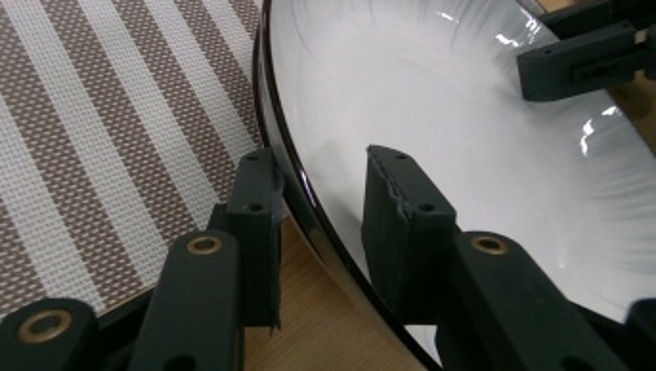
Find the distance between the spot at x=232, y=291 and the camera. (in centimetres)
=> 6.1 cm
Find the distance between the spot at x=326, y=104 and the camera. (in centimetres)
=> 14.2 cm
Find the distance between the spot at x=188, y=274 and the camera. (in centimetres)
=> 6.3 cm
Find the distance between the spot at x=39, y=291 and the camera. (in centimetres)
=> 10.4 cm
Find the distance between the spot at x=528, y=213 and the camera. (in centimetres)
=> 18.1 cm
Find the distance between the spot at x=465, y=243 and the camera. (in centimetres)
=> 7.5 cm
